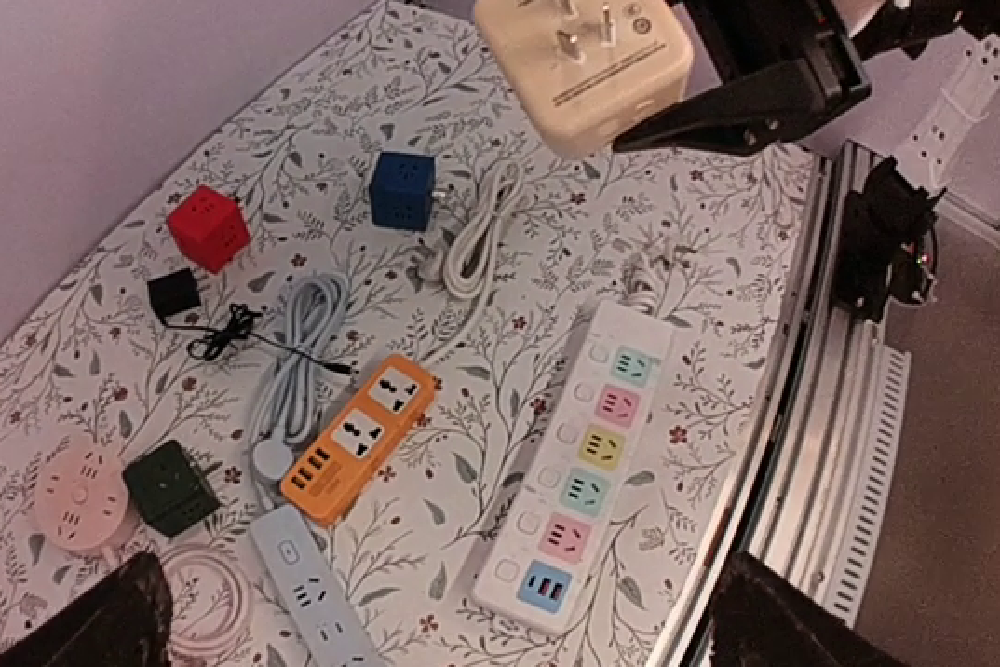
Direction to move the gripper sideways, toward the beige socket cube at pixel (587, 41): right.
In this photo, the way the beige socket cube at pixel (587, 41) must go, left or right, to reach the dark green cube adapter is left.
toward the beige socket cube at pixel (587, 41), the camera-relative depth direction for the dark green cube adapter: closer
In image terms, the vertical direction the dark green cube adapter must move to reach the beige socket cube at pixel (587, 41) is up.
